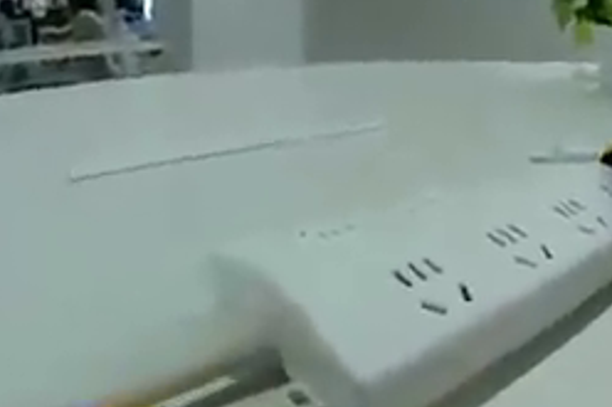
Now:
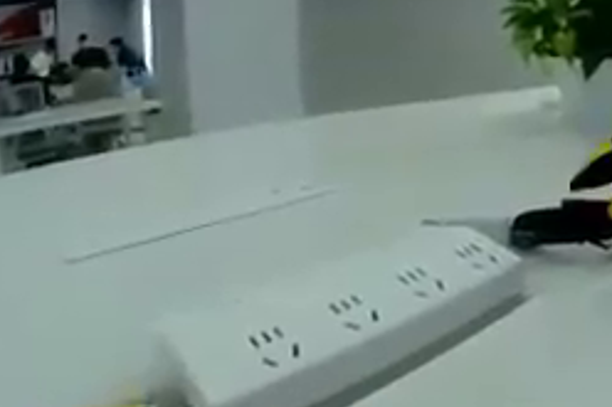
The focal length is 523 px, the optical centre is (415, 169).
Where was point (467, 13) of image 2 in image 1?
out of view
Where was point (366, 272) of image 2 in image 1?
[513, 198]
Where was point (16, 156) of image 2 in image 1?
[4, 89]
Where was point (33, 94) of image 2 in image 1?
[27, 31]
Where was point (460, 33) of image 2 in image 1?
[474, 3]
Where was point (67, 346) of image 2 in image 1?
[76, 282]
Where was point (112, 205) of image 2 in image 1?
[124, 127]
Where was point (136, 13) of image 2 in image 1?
out of view
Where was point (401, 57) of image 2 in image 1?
[410, 23]
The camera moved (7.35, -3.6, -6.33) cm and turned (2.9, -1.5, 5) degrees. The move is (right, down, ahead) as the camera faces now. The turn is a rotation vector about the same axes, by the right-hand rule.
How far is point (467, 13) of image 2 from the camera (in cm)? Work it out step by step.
Same point in image 1: out of view, so can't triangulate
Depth ≈ 288.4 cm
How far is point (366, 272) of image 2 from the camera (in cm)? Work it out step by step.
Same point in image 1: (513, 198)
Lens distortion: small
Without the rotation = (513, 198) rotated by (-2.9, 1.5, -5) degrees = (531, 215)
Disparity in x = 531 - 366 = 165 px
Pixels from centre = 531 - 415 = 116 px
Depth = (focal length · move right - pixels from centre · move ahead) / disparity = (523 · 7.35 - 116 · (-6.33)) / 165 = (3844.05 - (-734.28)) / 165 = 4578.33 / 165 = 27.7 cm
